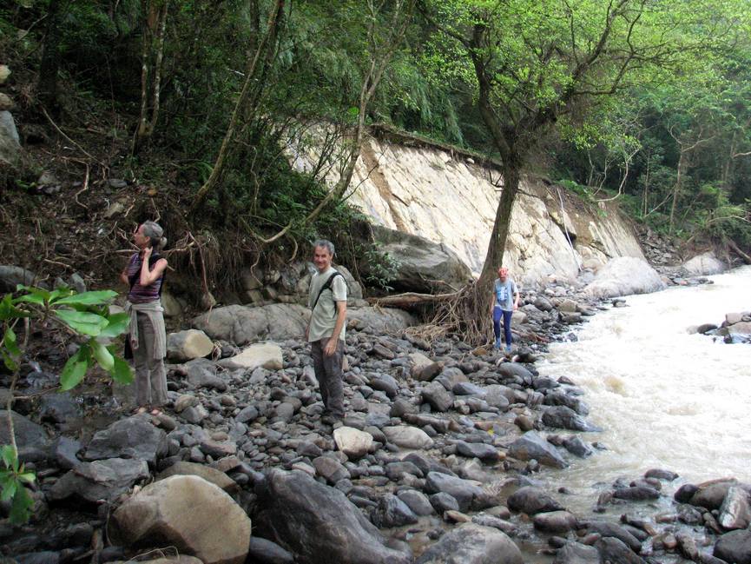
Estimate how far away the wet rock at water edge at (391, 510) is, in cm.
394.3
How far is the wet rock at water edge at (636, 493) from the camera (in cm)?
443.0
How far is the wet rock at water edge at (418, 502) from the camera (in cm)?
413.3
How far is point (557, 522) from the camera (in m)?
3.936
